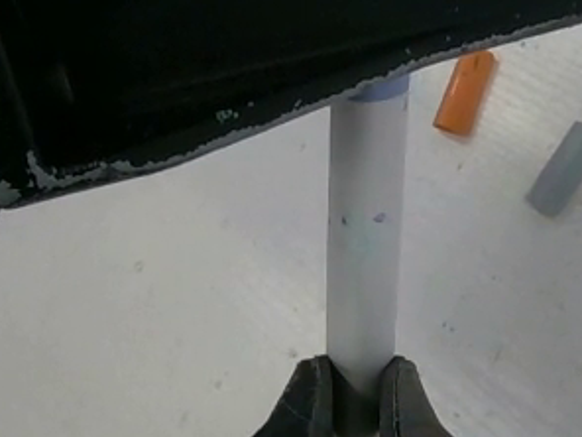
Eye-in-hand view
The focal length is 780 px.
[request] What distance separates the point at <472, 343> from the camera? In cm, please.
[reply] Approximately 25.5 cm.
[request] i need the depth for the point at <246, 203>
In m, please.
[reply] Approximately 0.313 m.
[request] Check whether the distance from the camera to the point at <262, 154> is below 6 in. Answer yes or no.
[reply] No.
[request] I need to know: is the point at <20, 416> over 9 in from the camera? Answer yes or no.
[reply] Yes.
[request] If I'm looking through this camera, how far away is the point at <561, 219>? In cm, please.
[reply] Approximately 24.6 cm.
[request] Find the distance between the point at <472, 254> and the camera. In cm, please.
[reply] Approximately 26.0 cm.
